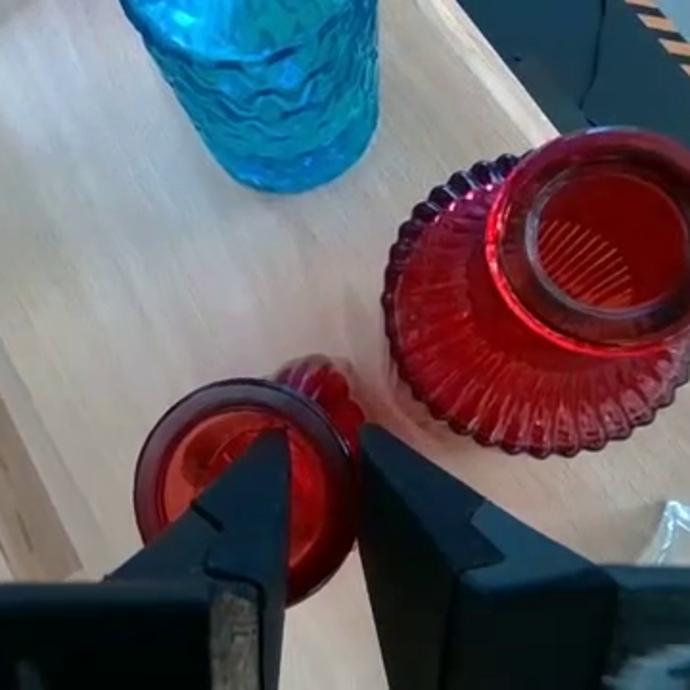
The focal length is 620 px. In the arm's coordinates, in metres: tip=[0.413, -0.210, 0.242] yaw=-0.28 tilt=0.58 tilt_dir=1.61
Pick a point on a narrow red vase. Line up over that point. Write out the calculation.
Narrow red vase: at (311, 506)
Where the gripper would land: (320, 451)
Error right in the picture ~ -0.001 m
Error up in the picture ~ -0.009 m
Picture right, in the arm's axes = (cos(yaw), sin(yaw)) = (cos(-0.28), sin(-0.28)) = (0.961, -0.276)
Picture up, in the arm's axes = (-sin(yaw), cos(yaw)) = (0.276, 0.961)
Move = error right * picture right + error up * picture up = -0.001 * (0.961, -0.276) + (-0.009) * (0.276, 0.961) = (-0.003, -0.008) m
Goal = tip + move = (0.413, -0.210) + (-0.003, -0.008) = (0.410, -0.218) m
Length of the move = sqrt((-0.003)**2 + (-0.008)**2) = 0.009 m
Lined up to begin with (within 0.02 m)? 0.009 < 0.02, so yes
